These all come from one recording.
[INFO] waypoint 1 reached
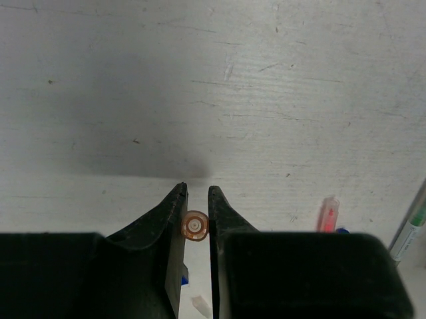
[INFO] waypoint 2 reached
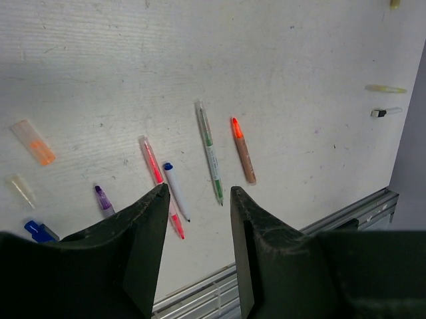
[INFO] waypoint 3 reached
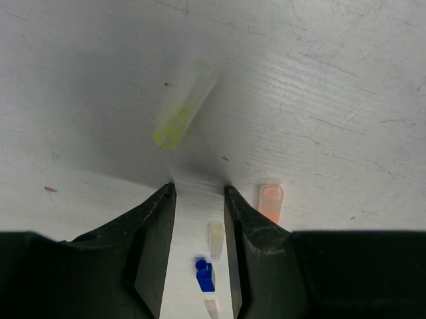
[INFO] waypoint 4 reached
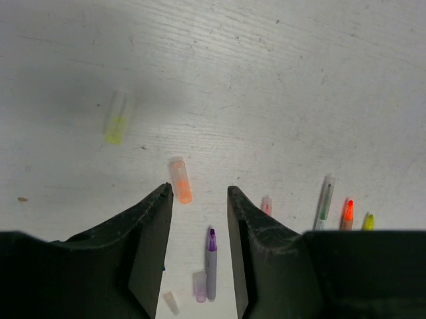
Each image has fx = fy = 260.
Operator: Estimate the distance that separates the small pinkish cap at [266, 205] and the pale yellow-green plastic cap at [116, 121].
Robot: 16.9 centimetres.
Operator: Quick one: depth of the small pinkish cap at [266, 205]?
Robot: 27.4 centimetres.
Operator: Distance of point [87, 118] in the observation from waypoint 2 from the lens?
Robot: 23.7 centimetres.
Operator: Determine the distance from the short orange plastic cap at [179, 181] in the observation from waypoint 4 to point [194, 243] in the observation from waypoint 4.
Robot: 8.4 centimetres.
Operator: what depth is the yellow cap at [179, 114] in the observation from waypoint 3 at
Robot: 11.8 centimetres.
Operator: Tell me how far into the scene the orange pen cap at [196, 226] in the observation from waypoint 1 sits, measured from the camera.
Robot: 11.9 centimetres.
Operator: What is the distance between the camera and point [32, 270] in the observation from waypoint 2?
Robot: 4.0 centimetres.
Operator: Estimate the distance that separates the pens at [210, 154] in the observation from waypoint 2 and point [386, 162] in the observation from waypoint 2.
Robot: 52.0 centimetres.
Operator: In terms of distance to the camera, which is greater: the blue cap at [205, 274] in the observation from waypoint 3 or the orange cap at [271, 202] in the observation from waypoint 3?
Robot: The blue cap.
